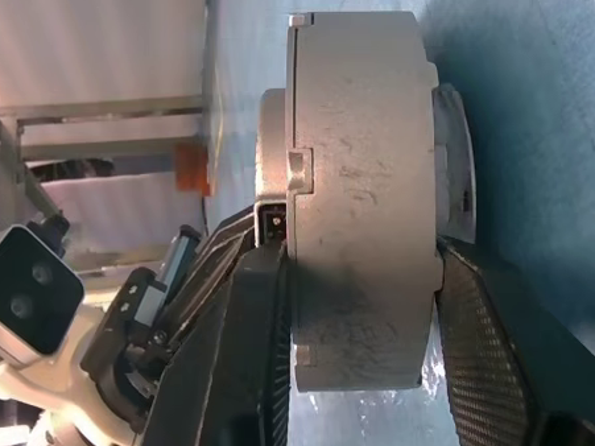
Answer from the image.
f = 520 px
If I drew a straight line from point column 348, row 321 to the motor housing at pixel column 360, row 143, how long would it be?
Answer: 1.3 in
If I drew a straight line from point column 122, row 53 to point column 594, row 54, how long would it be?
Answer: 37.3 in
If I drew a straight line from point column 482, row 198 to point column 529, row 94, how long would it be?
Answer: 1.0 in
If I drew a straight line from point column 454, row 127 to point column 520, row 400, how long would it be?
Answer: 2.2 in
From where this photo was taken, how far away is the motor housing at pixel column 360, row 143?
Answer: 3.5 in
